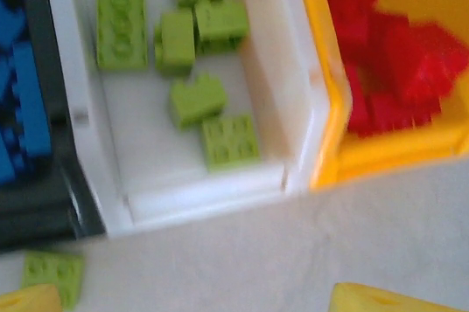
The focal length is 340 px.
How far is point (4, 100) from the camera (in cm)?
19.3
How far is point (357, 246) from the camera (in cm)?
24.2
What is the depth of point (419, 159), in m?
0.216
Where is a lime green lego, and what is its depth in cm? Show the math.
Pixel: (122, 7)
Edges: (97, 21), (146, 21)
Size in the image = 146 - 97 = 49 px
Real size ≈ 3.1 cm
Depth = focal length × real size / size in the image = 340 × 3.1 / 49 = 21.5 cm
